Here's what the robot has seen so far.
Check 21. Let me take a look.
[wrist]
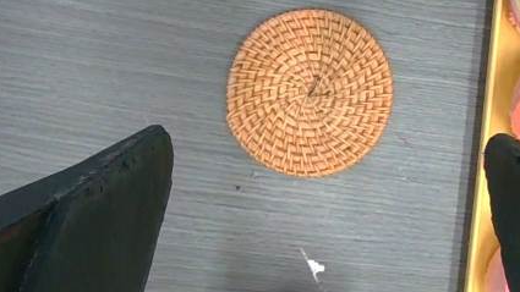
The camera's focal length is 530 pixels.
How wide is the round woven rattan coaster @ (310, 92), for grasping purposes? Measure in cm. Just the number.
9.7

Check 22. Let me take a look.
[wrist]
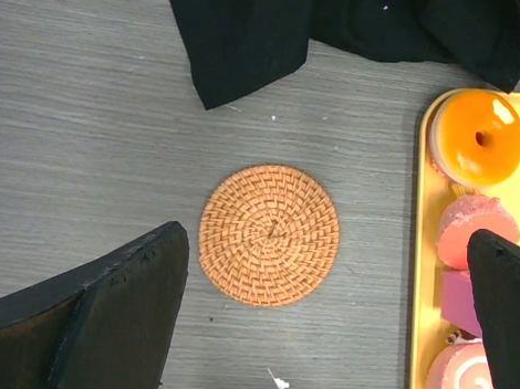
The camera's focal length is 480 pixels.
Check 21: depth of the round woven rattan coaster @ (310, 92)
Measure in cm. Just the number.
30.8

